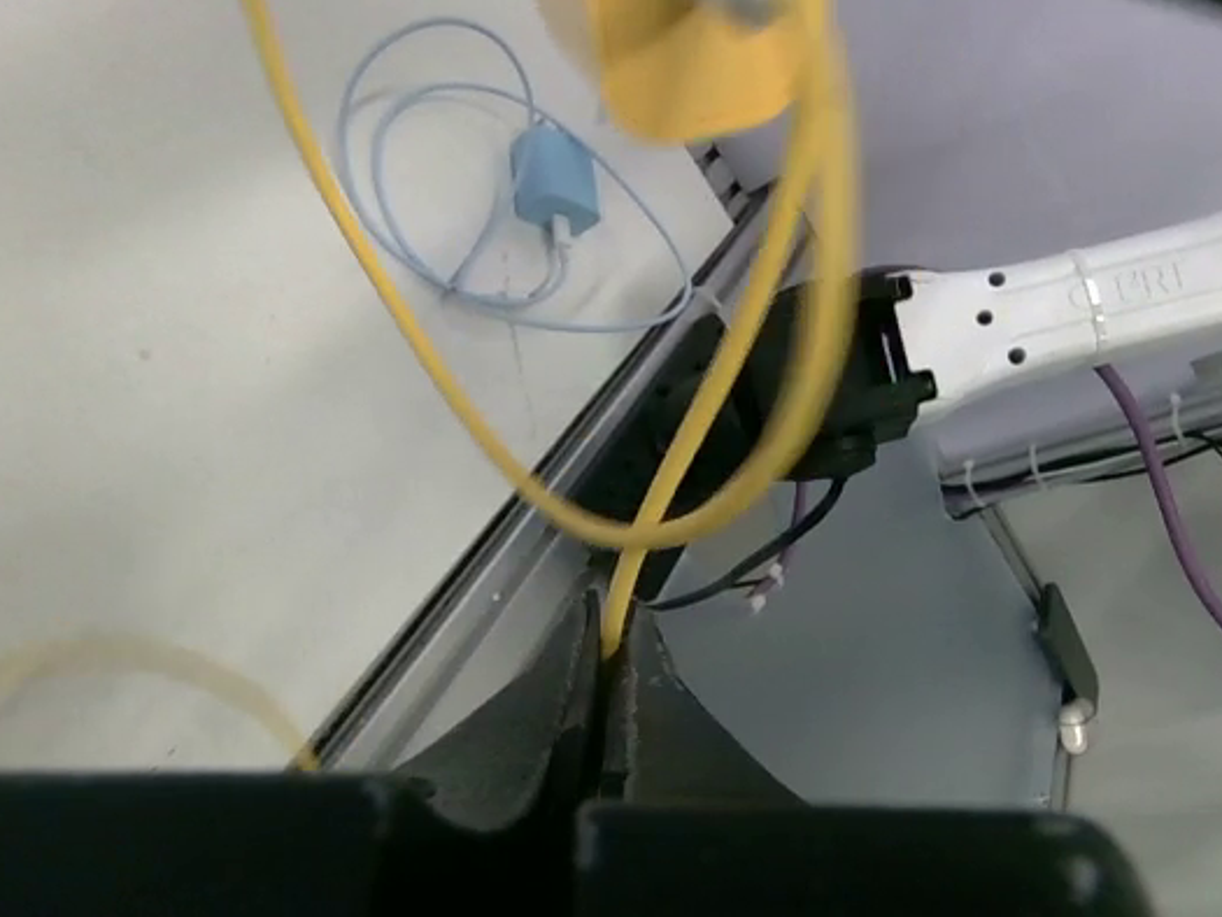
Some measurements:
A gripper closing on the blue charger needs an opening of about 4.3 centimeters.
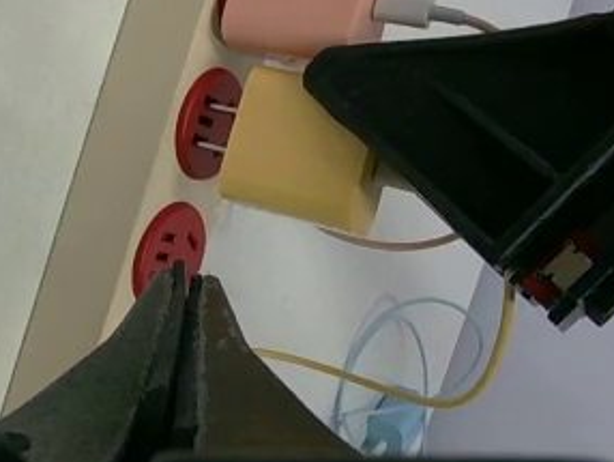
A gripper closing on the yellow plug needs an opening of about 4.3 centimeters.
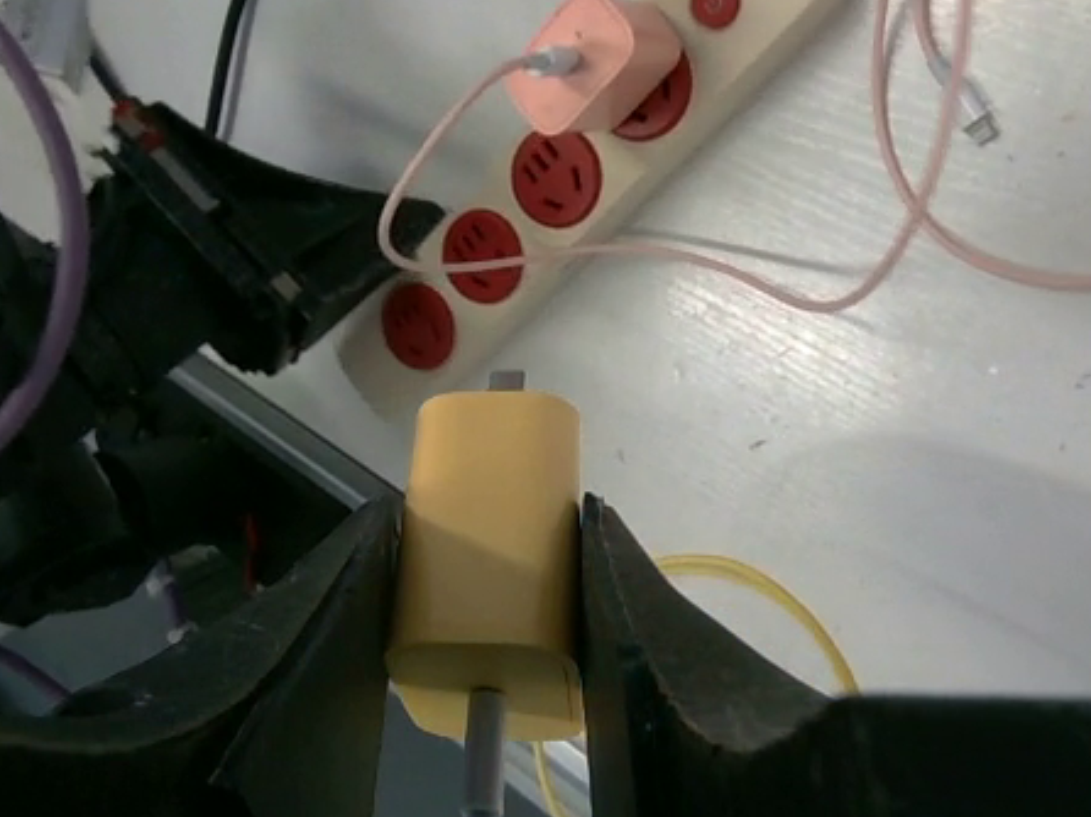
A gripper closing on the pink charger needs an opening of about 5.0 centimeters.
